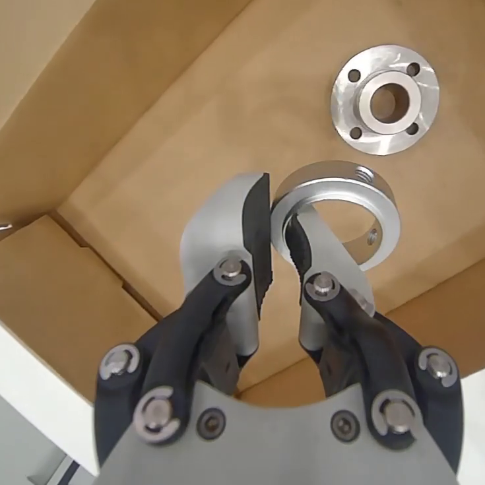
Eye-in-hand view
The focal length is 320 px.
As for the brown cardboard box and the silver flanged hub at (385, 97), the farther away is the silver flanged hub.
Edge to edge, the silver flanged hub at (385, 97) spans 5.6cm.
